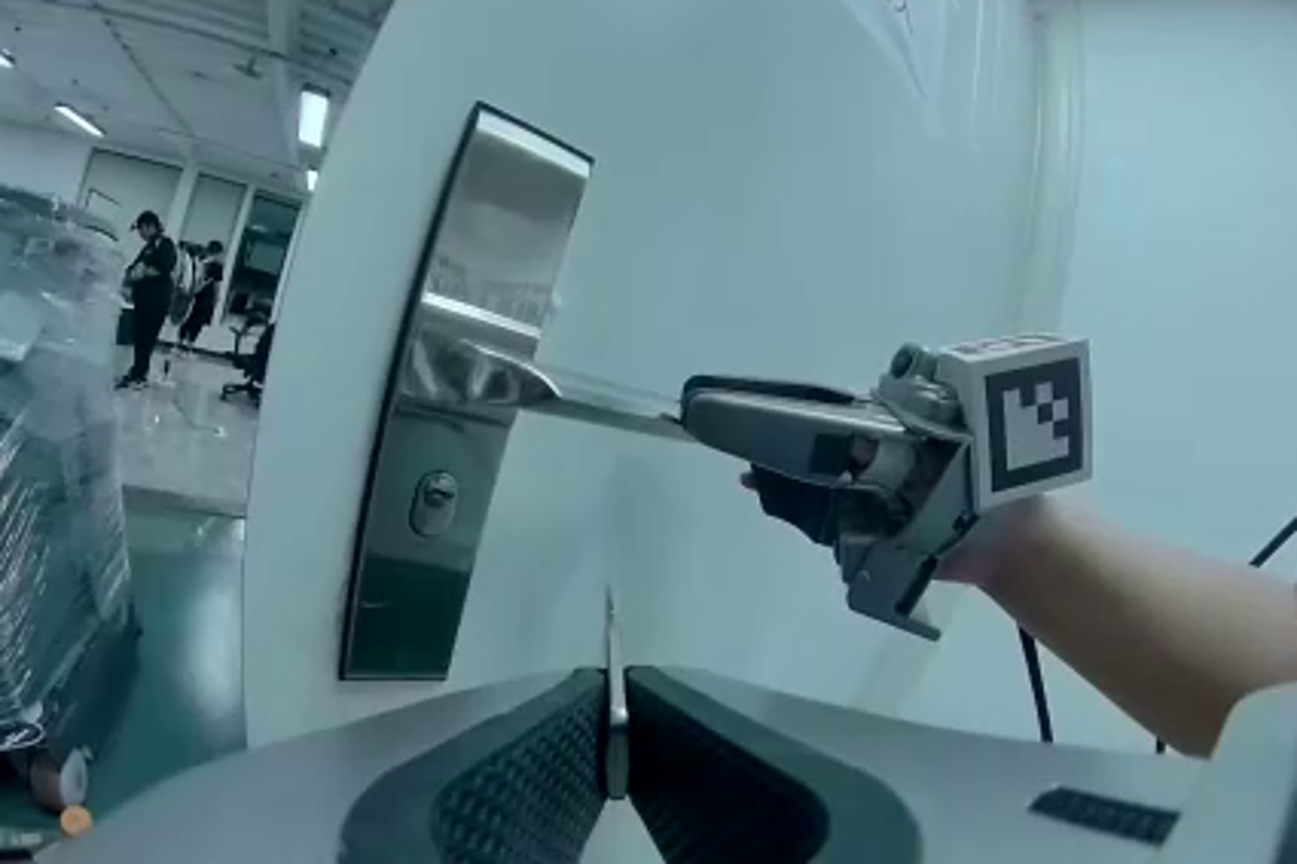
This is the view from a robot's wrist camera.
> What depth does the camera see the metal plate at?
8.3 in
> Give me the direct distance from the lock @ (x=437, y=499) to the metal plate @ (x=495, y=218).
5.9 in
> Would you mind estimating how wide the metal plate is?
2.7 in
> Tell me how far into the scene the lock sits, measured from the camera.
9.4 in
